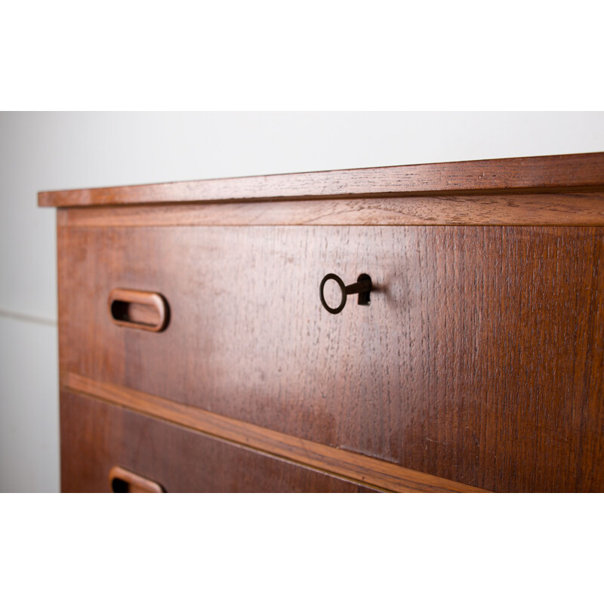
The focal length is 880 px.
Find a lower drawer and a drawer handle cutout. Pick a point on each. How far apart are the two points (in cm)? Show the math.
Lower drawer: at (169, 457), depth ≈ 95.9 cm
Drawer handle cutout: at (138, 309), depth ≈ 98.5 cm
Gap in the image plane ≈ 16.4 cm
Depth gap = 98.5 − 95.9 = 2.6 cm
Straight-line distance = √(gap in the image plane² + depth gap²) = √(16.4² + 2.6²) = 16.6 cm
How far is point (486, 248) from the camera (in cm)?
73.9
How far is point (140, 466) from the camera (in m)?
0.987
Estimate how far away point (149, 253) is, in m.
0.944
